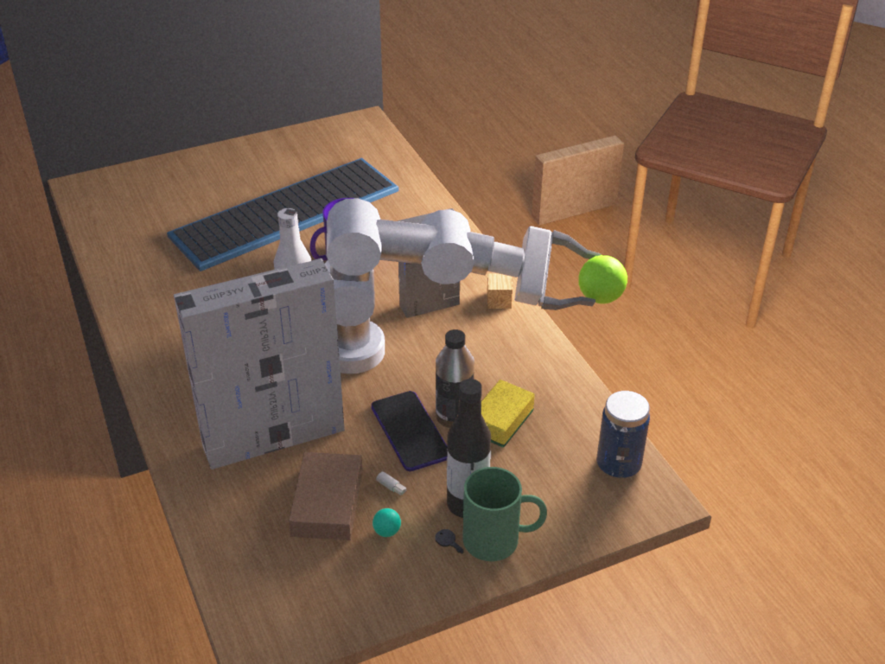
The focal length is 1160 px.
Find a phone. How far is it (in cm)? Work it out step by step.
Pixel: (410, 430)
Edge pixels: (390, 441), (430, 419)
Size in the image = sqrt((430 - 390)^2 + (441 - 419)^2) = 46 px
Actual size ≈ 7.3 cm
Distance from the camera = focal length * actual size / size in the image = 1160 * 7.3 / 46 = 184.1 cm
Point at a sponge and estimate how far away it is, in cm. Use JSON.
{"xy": [506, 411], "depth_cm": 176.3}
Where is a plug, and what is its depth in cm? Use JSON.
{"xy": [391, 483], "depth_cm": 168.4}
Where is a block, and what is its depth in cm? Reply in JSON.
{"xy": [499, 291], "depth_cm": 198.1}
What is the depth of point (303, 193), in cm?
224.2
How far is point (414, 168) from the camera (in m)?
2.34
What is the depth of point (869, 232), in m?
3.67
